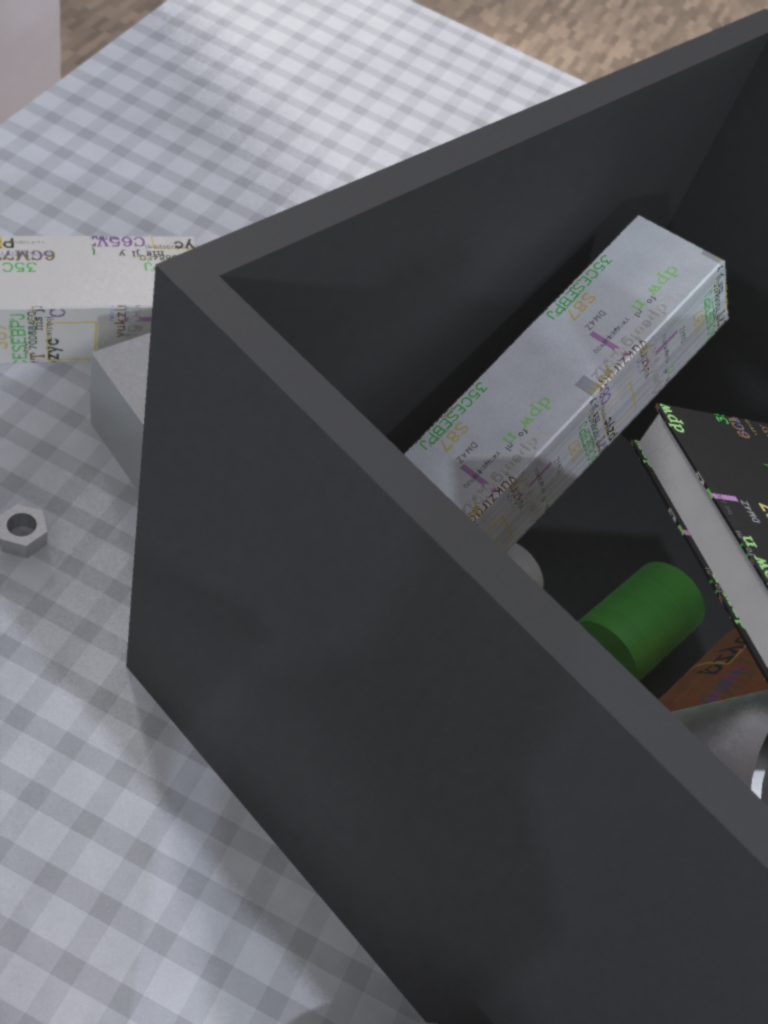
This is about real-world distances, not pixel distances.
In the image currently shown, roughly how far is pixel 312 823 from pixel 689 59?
0.308 metres

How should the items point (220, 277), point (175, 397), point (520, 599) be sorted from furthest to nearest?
point (175, 397) > point (220, 277) > point (520, 599)

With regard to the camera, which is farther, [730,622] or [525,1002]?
[730,622]

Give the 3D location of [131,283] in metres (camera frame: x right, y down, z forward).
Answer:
(-0.122, -0.110, 0.530)

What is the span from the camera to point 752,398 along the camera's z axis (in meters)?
0.522

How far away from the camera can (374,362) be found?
38.9cm

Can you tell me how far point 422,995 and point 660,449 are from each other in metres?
0.210

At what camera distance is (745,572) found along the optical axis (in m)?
0.292

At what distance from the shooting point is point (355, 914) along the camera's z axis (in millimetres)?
399

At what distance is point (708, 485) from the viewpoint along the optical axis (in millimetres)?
306

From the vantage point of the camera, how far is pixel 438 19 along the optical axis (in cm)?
80.7

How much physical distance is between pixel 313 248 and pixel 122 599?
0.219 metres

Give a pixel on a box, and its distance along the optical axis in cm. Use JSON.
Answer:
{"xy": [574, 379], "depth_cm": 40.7}

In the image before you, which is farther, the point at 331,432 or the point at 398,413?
the point at 398,413

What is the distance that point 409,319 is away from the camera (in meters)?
0.384

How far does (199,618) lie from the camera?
0.373 m

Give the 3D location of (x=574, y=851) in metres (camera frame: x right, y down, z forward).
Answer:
(0.047, 0.083, 0.270)

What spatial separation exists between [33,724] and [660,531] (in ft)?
1.030
